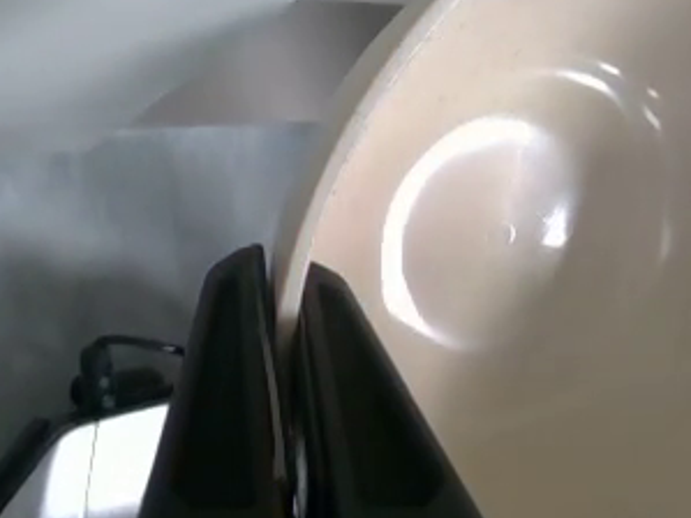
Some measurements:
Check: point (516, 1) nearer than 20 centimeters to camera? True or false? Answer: True.
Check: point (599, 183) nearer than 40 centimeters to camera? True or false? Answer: True.
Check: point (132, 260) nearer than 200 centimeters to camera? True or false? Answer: True.
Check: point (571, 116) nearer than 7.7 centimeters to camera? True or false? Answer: False.
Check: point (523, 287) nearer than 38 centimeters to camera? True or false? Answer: True.
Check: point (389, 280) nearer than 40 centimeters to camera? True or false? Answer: True.
